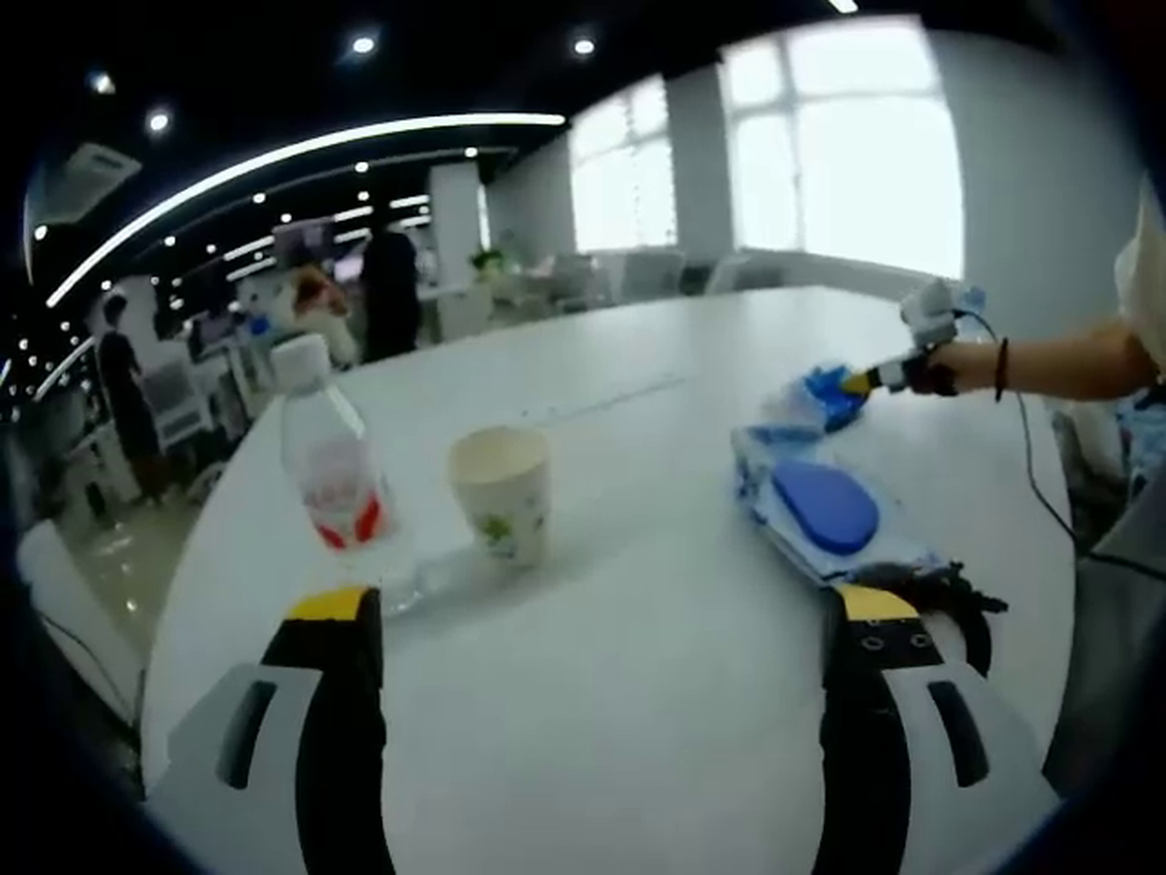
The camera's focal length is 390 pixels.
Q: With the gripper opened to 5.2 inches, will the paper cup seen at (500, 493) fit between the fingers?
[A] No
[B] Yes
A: B
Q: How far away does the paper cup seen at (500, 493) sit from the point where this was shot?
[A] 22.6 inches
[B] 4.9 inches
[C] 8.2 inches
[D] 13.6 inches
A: C
